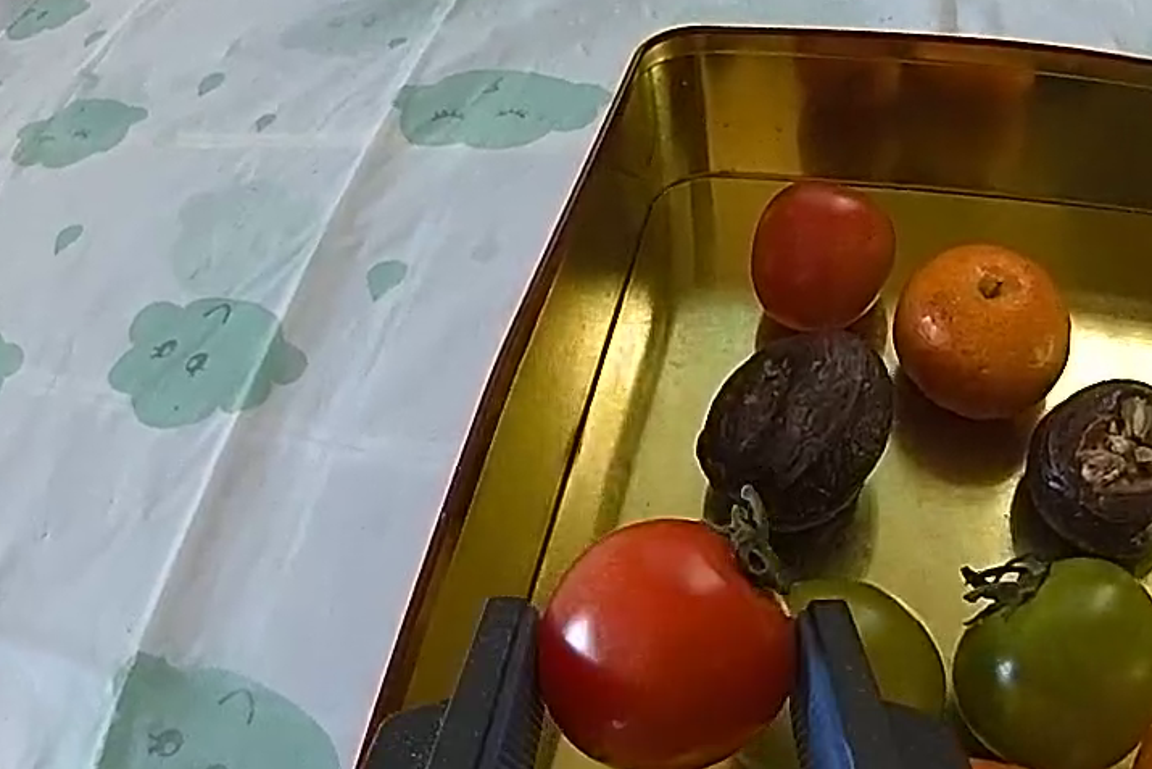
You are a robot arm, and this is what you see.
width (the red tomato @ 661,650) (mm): 29
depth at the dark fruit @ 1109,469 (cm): 17.3
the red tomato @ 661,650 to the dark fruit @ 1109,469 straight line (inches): 4.2
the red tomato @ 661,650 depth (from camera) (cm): 10.7
